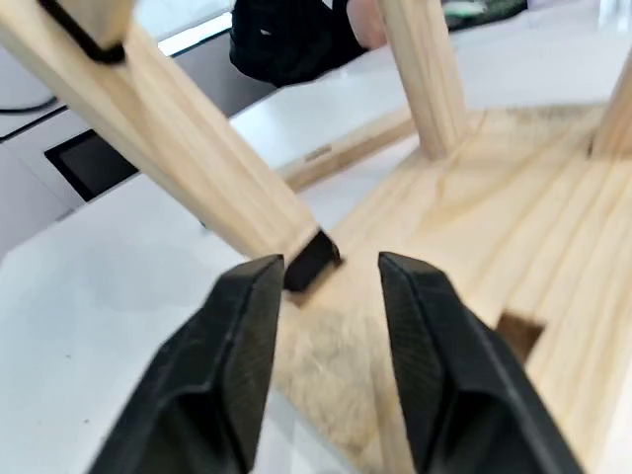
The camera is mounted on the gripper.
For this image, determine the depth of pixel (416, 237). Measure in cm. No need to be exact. 16
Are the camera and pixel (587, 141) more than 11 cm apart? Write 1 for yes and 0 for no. 1
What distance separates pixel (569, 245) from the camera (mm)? 122
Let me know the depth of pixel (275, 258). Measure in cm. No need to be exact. 9
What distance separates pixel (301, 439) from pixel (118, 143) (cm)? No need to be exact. 13
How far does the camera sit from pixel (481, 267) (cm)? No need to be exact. 13
